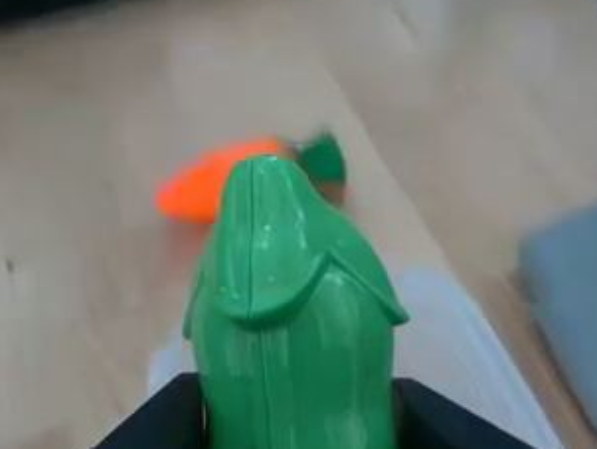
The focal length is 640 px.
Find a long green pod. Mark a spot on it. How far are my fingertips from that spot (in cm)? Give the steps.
Where the fingertips would meet: at (309, 412), depth ~ 11.0 cm
Long green pod: at (295, 416), depth ~ 8.3 cm
Ahead = object depth - fingertip depth = 8.3 - 11.0 = -2.7 cm
Right of the fingertips ~ -0.4 cm
Down from the fingertips ~ -0.4 cm
Straight-line distance = sqrt(ahead**2 + right**2 + down**2) = sqrt((-2.7)**2 + (-0.4)**2 + (-0.4)**2) = 2.8 cm
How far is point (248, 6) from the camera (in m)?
0.401
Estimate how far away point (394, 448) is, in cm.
8.8
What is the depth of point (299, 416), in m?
0.083
